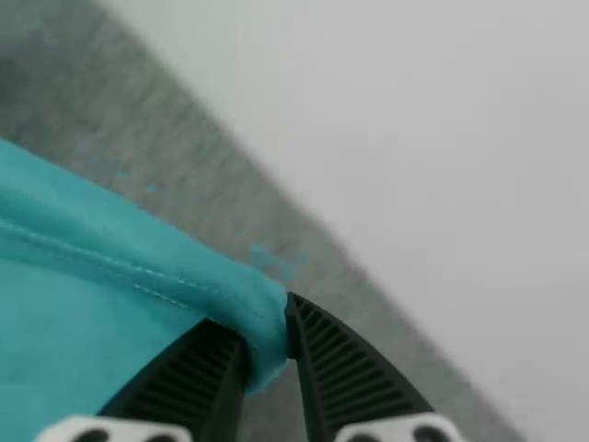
What is the depth value of the spot at pixel (123, 87)? No need to be exact.
30 centimetres

Which is at a greater distance from the camera, the spot at pixel (197, 171) or the spot at pixel (338, 237)?
the spot at pixel (338, 237)

Is the spot at pixel (571, 37) farther from the camera than the spot at pixel (155, 33)? Return a boolean.
false

Please identify which of the spot at pixel (257, 104) and the spot at pixel (188, 176) is nearest the camera.
the spot at pixel (188, 176)

What's the length of the vector from the spot at pixel (571, 37) to the spot at pixel (197, 171)? No need to be exact.
27 centimetres

